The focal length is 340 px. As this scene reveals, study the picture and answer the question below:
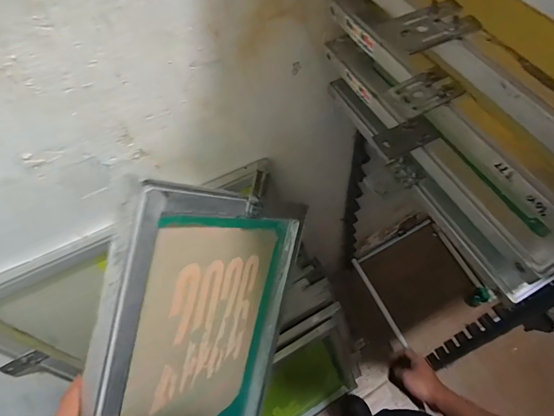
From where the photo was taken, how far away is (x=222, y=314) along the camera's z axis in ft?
2.011

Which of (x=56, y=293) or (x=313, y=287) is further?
(x=313, y=287)

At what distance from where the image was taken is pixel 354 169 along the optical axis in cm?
93.9

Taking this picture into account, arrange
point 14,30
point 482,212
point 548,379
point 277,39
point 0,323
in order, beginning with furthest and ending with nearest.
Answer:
point 548,379 > point 0,323 > point 277,39 > point 14,30 > point 482,212

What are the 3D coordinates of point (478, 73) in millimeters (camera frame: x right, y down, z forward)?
(183, -121, 292)

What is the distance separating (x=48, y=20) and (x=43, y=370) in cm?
80.5

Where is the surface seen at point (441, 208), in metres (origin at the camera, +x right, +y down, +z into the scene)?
(0.241, 0.001, 0.473)

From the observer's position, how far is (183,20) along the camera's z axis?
497mm

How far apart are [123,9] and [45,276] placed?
1.837 ft

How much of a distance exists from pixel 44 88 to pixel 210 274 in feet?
1.098

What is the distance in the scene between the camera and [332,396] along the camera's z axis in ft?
4.090

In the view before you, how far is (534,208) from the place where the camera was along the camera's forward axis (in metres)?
0.308

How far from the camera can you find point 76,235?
2.328ft

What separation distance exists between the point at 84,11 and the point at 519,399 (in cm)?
173.8

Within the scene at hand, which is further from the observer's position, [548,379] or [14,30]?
[548,379]

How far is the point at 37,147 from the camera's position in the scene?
0.548m

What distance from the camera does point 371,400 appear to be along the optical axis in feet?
4.278

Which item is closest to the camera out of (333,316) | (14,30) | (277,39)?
(14,30)

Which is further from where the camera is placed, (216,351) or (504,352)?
(504,352)

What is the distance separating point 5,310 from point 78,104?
1.682ft

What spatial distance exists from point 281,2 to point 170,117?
0.845 ft

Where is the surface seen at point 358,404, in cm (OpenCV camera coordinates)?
(31.5, 74.1, 124.6)

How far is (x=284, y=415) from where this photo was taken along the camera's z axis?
1.195 m
